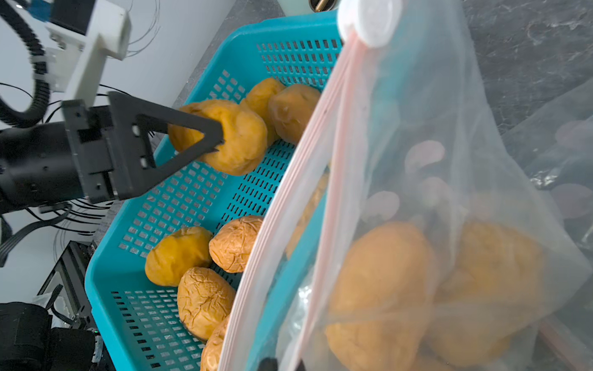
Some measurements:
**depth from camera for the point at column 77, row 166**
0.181 m.

**depth from camera for the white slider at column 369, row 10**
0.077 m.

**depth from camera for the point at column 33, row 240**
0.564 m.

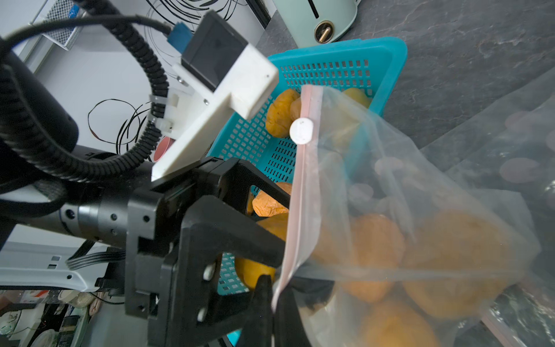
**depth from camera for the point at column 198, row 183**
0.121 m.

**depth from camera for the point at column 137, row 95**
0.566 m.

**depth from camera for the point at column 212, row 291**
0.094 m.

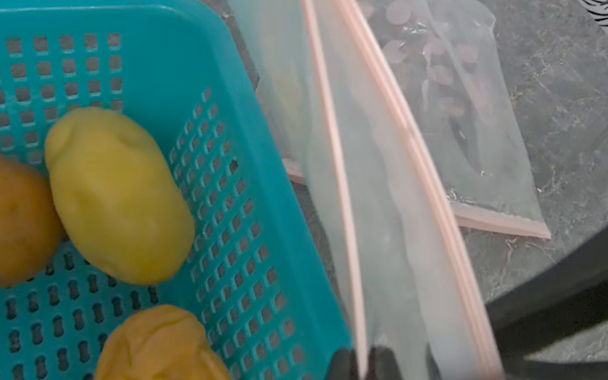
**depth from camera for the point at column 534, row 186**
0.410 m.

**depth from camera for the point at column 106, row 376**
0.229 m.

**depth from camera for the point at column 392, row 96**
0.080 m.

